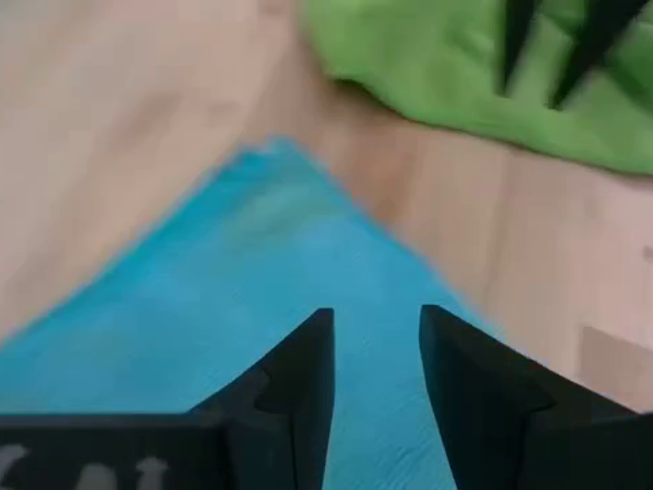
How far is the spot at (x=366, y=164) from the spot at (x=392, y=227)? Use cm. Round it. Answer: Around 3 centimetres.
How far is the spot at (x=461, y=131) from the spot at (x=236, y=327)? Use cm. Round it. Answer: Around 15 centimetres.
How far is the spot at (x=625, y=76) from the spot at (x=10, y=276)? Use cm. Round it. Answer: Around 32 centimetres.
